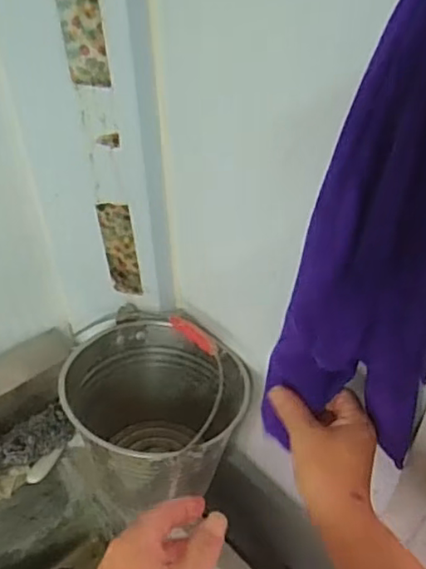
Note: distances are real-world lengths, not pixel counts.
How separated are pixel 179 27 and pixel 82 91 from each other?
117 mm

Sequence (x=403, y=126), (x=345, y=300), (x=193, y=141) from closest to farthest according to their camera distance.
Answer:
(x=403, y=126), (x=345, y=300), (x=193, y=141)

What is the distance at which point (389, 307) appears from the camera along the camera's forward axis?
1.525 ft

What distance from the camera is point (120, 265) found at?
81.5cm

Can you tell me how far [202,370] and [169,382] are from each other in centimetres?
4.9

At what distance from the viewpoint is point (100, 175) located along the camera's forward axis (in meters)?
0.739

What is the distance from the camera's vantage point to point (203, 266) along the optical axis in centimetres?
80.4

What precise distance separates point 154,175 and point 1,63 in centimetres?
19.1

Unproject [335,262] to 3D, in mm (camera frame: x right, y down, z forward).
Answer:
(95, -16, 474)

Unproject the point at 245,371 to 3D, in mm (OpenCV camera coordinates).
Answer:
(42, 113, 783)

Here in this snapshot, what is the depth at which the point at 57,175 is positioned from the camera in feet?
2.665

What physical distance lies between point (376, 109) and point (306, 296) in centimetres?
16.1

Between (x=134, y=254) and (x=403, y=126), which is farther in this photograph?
(x=134, y=254)

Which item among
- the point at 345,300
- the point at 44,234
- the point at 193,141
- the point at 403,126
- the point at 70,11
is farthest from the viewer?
the point at 44,234

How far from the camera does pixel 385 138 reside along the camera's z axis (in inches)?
16.43

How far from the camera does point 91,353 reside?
816 mm

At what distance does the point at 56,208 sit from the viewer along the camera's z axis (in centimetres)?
83.5

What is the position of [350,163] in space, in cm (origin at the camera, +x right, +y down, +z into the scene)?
(9.7, -8.3, 44.4)

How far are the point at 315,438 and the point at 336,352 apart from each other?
0.076 metres

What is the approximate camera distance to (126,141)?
704 millimetres

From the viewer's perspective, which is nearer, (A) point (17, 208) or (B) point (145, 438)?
(A) point (17, 208)

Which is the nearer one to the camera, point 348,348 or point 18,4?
point 348,348

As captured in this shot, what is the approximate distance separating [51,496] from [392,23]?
0.796 meters
